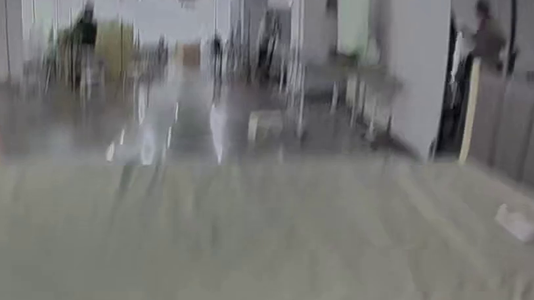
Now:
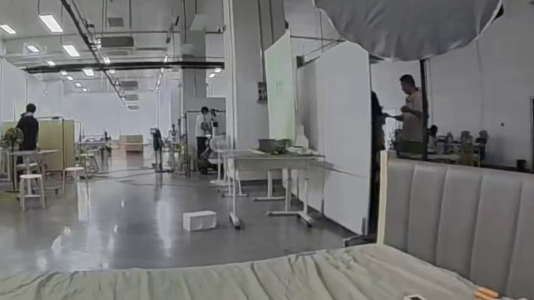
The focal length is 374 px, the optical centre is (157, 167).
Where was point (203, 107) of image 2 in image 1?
[267, 14]
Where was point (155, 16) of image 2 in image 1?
out of view
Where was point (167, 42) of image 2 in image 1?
out of view
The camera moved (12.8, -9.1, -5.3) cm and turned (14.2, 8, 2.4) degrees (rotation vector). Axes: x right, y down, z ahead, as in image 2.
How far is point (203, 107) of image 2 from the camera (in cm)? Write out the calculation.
In image 1: (267, 14)
Lens distortion: too large to triangulate
Estimated depth ≈ 792.9 cm
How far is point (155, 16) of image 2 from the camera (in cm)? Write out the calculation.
In image 1: out of view, so can't triangulate
Estimated depth ≈ 858.0 cm
